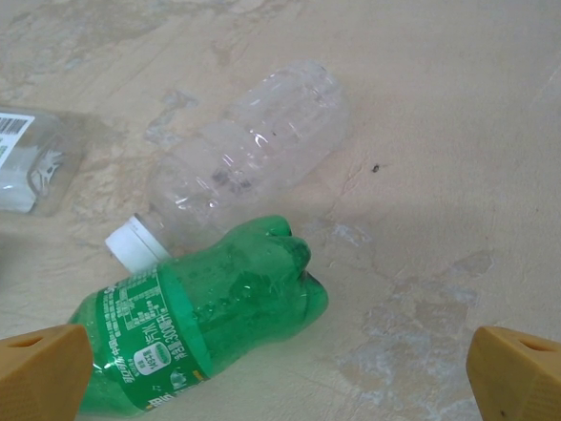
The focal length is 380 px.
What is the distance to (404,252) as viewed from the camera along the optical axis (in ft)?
0.765

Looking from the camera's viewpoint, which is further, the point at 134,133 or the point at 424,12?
the point at 424,12

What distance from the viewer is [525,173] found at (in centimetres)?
25.8

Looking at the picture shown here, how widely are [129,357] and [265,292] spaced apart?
6.3 centimetres

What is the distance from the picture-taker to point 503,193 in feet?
0.823

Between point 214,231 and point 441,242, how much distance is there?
0.140 m

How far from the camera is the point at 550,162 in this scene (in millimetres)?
261

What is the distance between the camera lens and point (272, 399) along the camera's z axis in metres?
0.196

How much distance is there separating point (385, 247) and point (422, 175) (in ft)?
0.205

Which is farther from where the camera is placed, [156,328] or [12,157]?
[12,157]

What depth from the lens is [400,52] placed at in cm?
31.9

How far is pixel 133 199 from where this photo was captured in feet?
0.844

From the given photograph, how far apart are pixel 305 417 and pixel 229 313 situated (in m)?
0.075

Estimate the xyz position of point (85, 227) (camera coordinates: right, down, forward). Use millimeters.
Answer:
(-130, 11, 248)

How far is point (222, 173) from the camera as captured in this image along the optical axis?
19.9 centimetres

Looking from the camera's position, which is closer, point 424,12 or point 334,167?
point 334,167

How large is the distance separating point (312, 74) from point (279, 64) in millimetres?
102

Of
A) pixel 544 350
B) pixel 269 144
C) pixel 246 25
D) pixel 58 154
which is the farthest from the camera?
pixel 246 25

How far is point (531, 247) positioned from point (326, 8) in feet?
0.882

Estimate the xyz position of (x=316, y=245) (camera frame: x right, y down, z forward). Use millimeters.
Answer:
(22, 22, 237)

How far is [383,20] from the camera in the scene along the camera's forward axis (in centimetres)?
34.0

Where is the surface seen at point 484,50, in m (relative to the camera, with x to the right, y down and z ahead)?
(0.173, -0.136, 0.317)

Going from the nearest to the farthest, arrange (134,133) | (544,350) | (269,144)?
1. (544,350)
2. (269,144)
3. (134,133)
